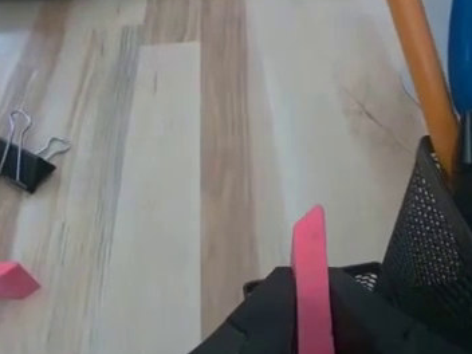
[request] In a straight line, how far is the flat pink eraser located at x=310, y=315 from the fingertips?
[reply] Around 1.8 cm, I'd say.
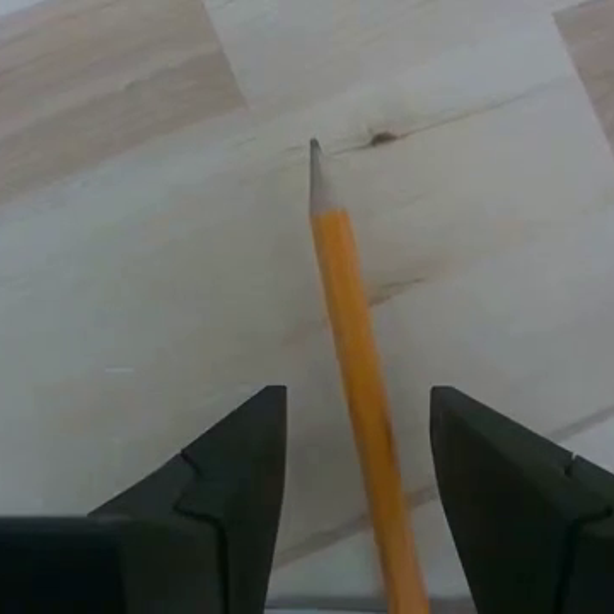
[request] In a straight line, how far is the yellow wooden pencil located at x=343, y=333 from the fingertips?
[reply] Around 1.6 cm, I'd say.
